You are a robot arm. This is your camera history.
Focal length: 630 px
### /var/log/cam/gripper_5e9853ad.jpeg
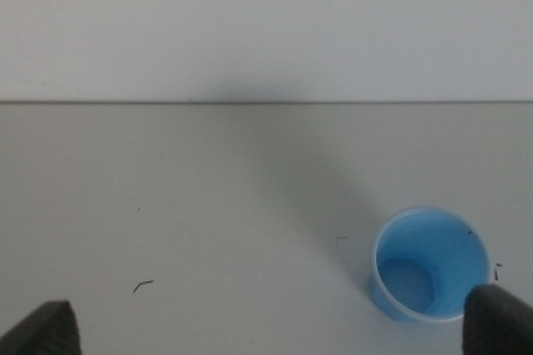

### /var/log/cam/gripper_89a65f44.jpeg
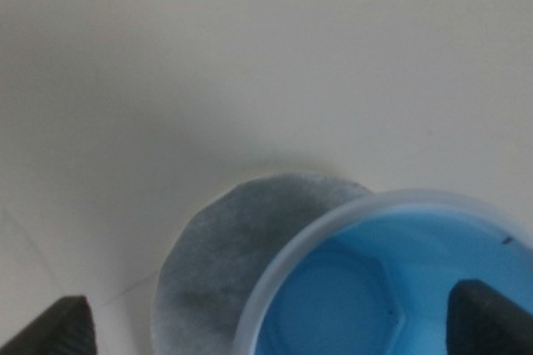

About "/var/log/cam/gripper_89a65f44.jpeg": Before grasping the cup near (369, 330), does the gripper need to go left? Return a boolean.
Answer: false
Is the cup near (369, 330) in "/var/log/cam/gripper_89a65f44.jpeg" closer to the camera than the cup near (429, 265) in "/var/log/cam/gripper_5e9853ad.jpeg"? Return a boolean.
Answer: true
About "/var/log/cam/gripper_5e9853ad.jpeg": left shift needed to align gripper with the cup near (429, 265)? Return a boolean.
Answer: false
